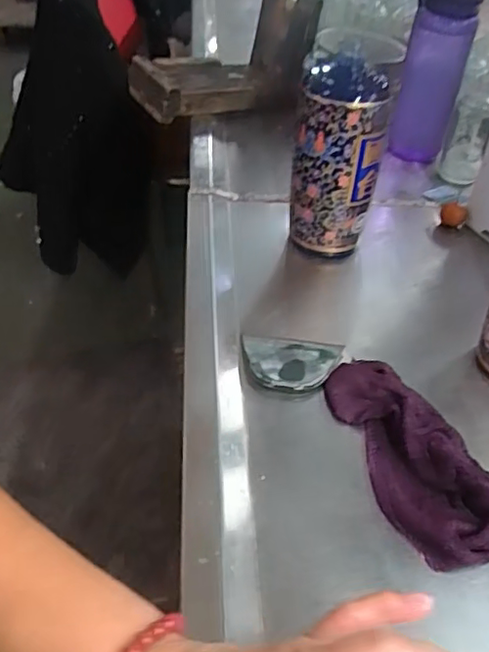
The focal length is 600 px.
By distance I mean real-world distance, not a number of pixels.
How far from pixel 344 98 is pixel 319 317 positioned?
0.22 metres

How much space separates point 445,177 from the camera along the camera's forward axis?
2.478 feet

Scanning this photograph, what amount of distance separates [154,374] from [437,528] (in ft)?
3.07

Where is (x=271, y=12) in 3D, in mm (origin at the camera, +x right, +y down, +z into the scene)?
(41, -458, 896)

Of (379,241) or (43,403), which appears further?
(43,403)

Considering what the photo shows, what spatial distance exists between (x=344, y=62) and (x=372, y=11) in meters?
0.58

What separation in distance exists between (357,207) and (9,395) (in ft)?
2.91

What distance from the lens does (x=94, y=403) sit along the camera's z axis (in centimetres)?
120.4

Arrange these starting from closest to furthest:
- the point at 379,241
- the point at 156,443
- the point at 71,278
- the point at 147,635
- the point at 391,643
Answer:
the point at 391,643, the point at 147,635, the point at 379,241, the point at 156,443, the point at 71,278

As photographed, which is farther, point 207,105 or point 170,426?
point 170,426

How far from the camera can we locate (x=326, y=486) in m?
0.39

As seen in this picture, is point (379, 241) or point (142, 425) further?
point (142, 425)

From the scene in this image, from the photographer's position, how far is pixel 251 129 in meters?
0.83

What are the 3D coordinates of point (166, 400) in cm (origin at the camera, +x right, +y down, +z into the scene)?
(-15.4, 15.0, 120.1)

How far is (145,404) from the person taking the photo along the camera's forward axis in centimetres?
120.1

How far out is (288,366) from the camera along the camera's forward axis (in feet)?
1.53

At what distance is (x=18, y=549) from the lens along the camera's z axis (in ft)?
0.94

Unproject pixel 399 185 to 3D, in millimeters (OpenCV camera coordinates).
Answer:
(194, -175, 738)

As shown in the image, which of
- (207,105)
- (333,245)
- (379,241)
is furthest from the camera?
(207,105)

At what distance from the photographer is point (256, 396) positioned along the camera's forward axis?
450mm

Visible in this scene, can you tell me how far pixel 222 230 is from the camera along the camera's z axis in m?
0.69

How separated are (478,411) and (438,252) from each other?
24.9 cm

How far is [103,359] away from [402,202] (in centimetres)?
75.2
